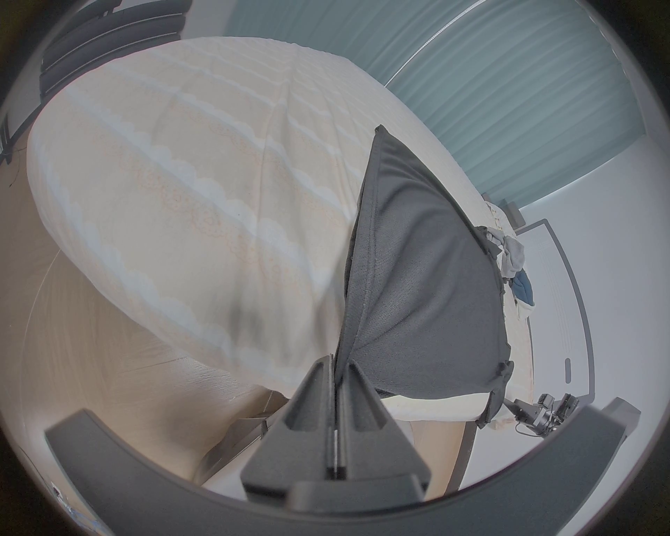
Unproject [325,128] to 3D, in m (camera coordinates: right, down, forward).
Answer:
(-0.012, -0.191, 0.210)

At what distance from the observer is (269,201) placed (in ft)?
0.417

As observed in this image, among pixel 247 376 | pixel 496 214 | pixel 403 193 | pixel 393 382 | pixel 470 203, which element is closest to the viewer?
pixel 247 376

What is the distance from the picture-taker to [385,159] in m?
0.250

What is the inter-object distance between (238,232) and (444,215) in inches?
13.21

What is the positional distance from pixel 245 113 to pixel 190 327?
0.681 ft

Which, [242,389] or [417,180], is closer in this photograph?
[417,180]

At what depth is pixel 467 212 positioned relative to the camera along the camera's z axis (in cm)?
51.2

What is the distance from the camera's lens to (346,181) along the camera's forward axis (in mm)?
189

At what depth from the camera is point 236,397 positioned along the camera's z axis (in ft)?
1.268

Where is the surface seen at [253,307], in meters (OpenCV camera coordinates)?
(-0.049, 0.024, 0.103)

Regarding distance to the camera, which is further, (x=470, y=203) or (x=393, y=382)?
(x=470, y=203)

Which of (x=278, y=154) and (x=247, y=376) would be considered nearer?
(x=247, y=376)

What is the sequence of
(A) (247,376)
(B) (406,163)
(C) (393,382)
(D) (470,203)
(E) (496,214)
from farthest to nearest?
(E) (496,214), (D) (470,203), (B) (406,163), (C) (393,382), (A) (247,376)

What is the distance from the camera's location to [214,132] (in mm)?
117

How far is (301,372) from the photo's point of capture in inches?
4.34

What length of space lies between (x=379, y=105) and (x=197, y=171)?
23.67 inches

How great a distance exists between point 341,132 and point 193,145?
206mm

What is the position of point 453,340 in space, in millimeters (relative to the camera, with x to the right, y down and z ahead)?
(149, 90, 192)

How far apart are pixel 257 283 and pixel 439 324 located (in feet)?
0.637

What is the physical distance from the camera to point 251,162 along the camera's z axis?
13.0 cm

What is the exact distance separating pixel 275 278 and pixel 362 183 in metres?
0.156

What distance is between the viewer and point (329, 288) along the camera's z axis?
13.6 centimetres
